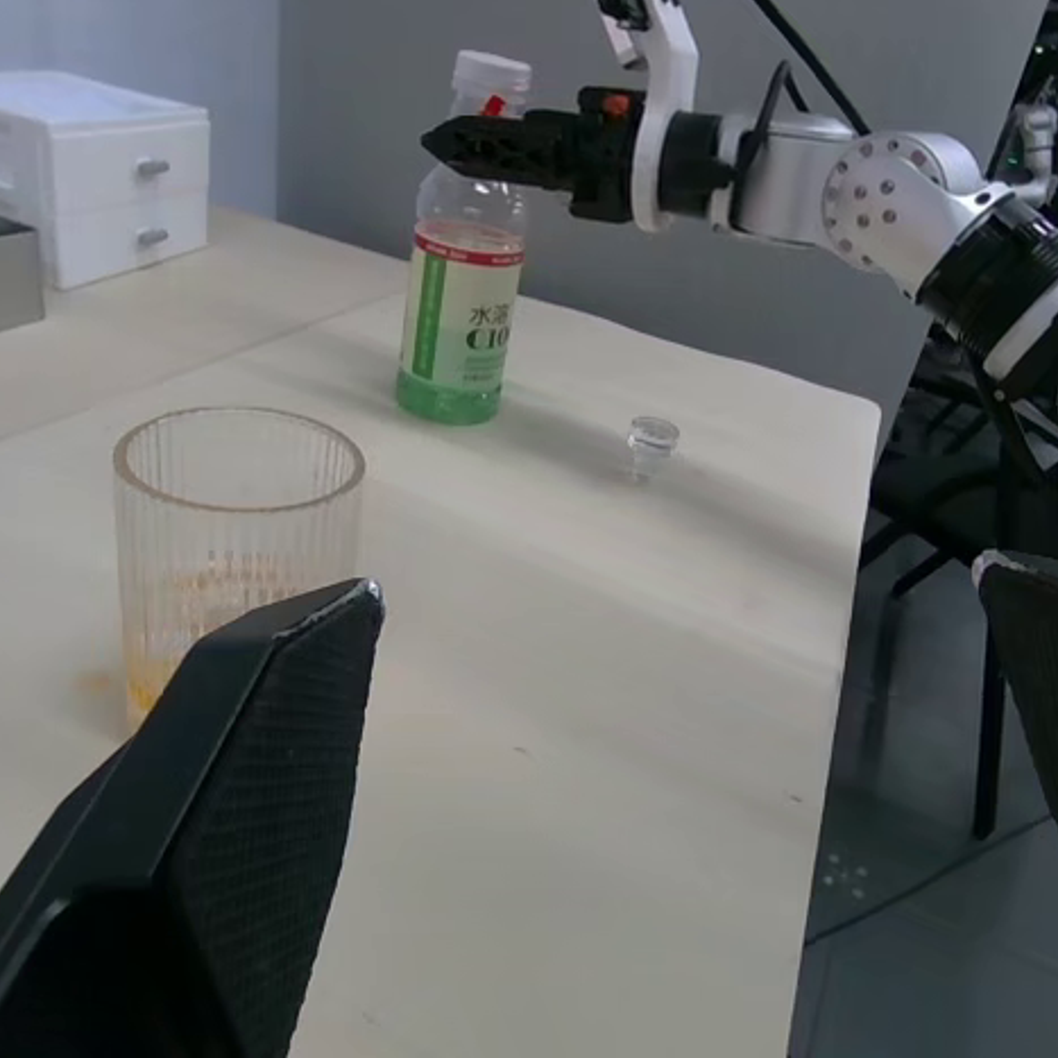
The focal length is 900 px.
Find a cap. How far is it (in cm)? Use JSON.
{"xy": [479, 71], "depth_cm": 45.3}
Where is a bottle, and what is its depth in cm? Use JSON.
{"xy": [470, 220], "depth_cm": 47.5}
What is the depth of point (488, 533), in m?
0.426
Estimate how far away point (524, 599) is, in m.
0.386
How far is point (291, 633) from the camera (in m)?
0.077
